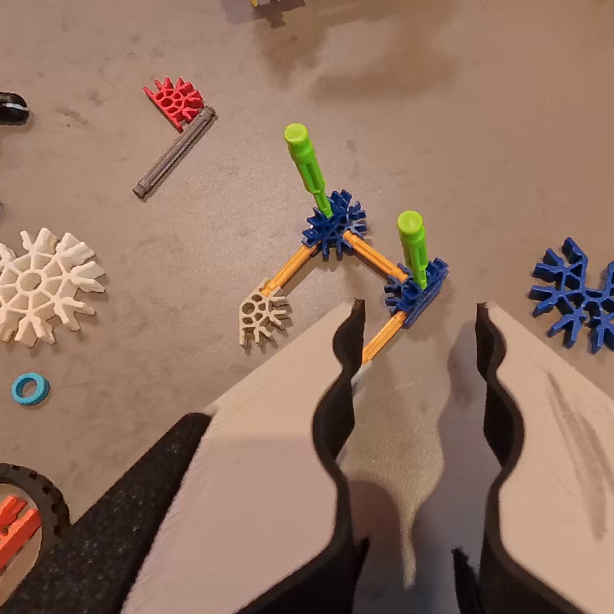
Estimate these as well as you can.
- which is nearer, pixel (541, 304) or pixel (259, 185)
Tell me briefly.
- Pixel (541, 304) is closest.
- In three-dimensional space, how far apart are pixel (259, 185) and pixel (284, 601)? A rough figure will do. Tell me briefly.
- It comes to 15 centimeters.
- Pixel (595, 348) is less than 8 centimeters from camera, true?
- no
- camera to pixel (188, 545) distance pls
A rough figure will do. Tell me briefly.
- 7 centimeters.
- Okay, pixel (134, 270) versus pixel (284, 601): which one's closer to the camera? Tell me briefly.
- The closer one is pixel (284, 601).
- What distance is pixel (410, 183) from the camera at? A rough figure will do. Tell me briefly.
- About 19 centimeters.
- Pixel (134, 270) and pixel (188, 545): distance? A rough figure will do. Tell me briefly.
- Just about 13 centimeters.
